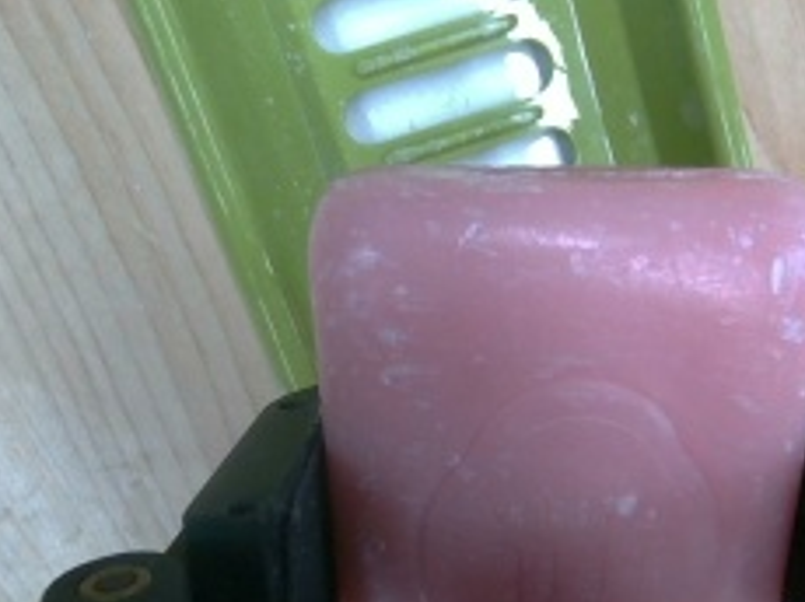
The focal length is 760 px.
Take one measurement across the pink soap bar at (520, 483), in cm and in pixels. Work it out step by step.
True size ≈ 4.6 cm
Edges: (330, 483), (796, 483)
Apparent size = 796 - 330 = 466 px
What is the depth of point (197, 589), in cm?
6.6
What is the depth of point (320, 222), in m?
0.07
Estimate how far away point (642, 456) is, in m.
0.07
